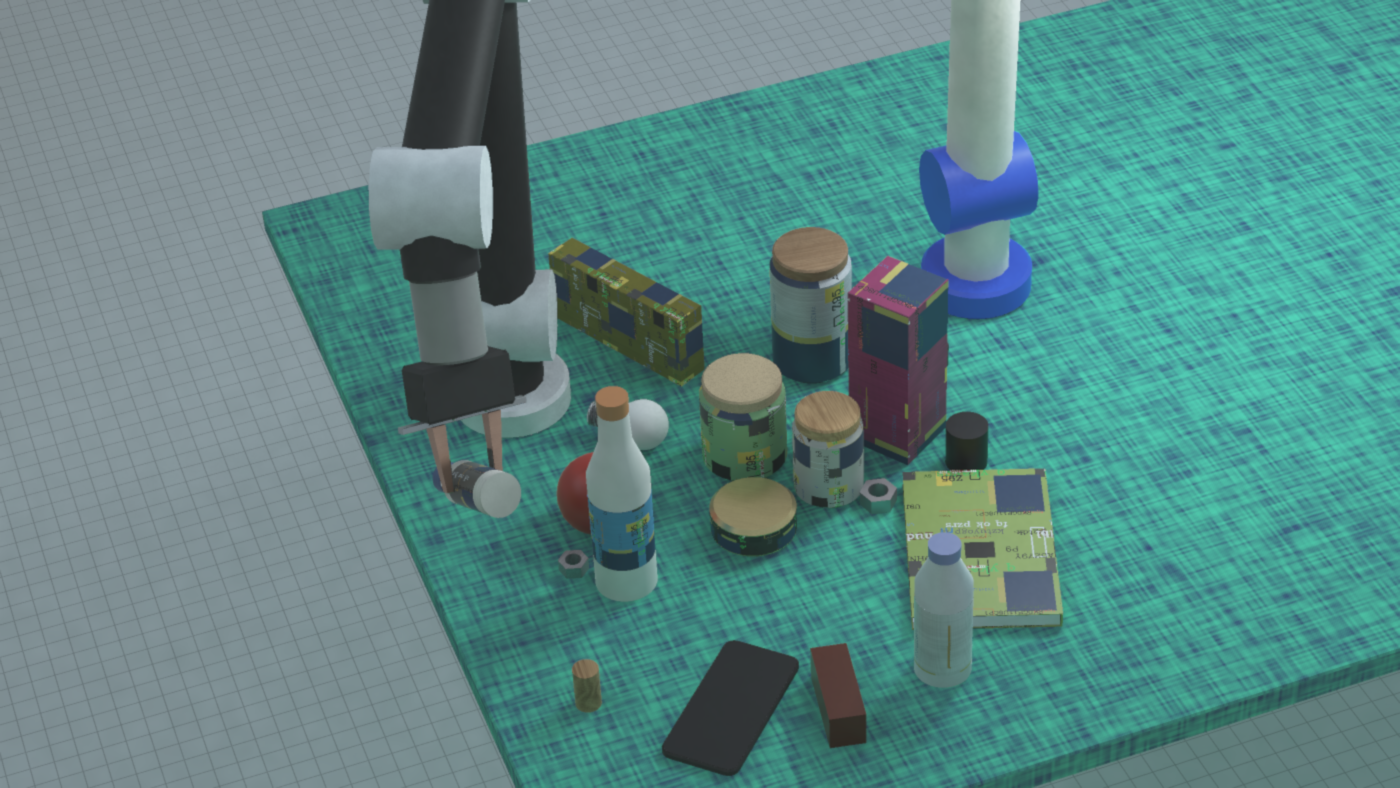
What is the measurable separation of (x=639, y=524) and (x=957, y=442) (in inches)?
13.94

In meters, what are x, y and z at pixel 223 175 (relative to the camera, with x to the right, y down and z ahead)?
(-0.789, -0.362, 4.847)

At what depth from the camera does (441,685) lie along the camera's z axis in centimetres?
391.6

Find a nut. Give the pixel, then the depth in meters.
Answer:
(573, 559), 2.846 meters

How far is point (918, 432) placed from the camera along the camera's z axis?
293.1 centimetres

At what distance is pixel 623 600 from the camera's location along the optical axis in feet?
9.203

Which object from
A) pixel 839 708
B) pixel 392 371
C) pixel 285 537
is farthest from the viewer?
pixel 285 537

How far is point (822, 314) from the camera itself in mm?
2981

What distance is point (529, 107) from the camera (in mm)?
4963

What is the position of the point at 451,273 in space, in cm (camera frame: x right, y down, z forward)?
(-22.4, -10.9, 263.9)

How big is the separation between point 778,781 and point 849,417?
40.1 centimetres

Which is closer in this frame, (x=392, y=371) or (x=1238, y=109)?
(x=392, y=371)

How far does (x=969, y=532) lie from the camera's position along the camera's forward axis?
283.5 cm

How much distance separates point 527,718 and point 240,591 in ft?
4.799

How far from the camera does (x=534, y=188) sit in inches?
131.23

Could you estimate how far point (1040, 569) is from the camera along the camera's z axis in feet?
9.156

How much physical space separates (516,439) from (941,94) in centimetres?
76.3

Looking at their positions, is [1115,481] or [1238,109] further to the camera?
[1238,109]

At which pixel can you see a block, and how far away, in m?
(838, 695), 2.646 m
